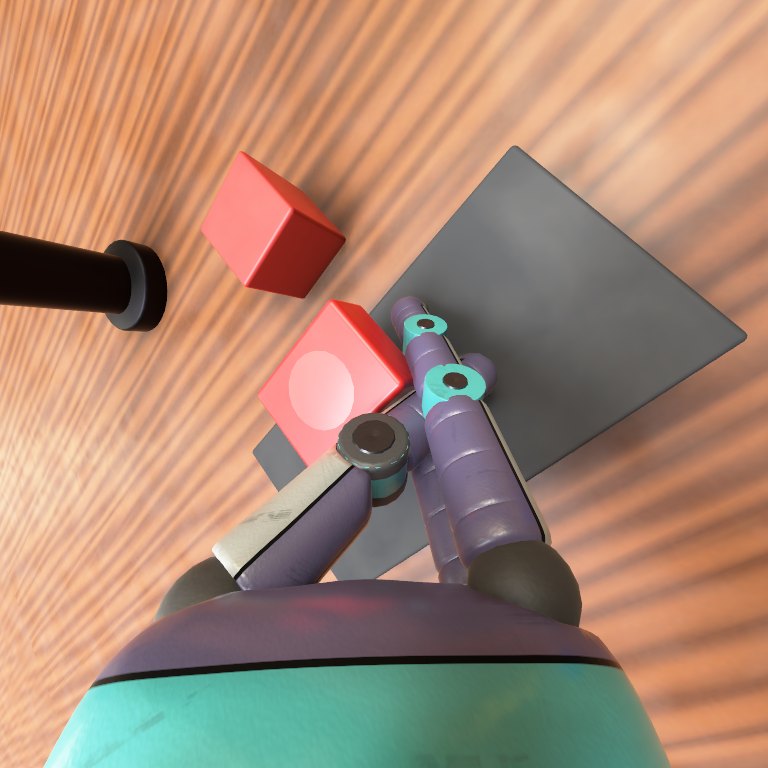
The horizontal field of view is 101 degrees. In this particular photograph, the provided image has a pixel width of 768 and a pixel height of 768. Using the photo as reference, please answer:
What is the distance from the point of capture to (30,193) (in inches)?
12.92

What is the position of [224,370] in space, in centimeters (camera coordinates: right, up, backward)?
(-11.5, 1.0, -22.7)

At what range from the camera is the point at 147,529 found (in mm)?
296

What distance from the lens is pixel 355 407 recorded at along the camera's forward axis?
89 millimetres

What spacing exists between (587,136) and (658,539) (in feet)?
0.531

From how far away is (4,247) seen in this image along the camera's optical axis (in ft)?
0.591

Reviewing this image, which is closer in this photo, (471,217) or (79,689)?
(471,217)

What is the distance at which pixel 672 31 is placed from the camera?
0.110 meters

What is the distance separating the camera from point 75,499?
358 mm

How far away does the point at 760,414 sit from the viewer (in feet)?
0.361

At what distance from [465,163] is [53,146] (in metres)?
0.403

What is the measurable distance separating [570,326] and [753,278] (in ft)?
0.223

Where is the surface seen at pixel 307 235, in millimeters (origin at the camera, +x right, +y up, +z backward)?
(-37, 71, -151)

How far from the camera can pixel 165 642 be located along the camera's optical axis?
0.038m

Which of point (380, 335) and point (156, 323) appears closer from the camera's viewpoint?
point (380, 335)

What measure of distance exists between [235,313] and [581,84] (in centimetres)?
21.3

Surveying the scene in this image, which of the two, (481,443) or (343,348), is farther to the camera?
(343,348)

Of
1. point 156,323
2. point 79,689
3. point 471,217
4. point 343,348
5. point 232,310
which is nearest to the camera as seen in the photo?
point 343,348

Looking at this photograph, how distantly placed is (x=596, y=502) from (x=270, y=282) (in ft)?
0.595

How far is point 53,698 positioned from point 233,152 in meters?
0.764

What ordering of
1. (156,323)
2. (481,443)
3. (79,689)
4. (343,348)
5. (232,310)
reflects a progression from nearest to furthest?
(481,443), (343,348), (232,310), (156,323), (79,689)

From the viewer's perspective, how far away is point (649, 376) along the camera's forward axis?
0.094 m

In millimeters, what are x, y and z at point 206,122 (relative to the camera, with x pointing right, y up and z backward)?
(-118, 174, -210)
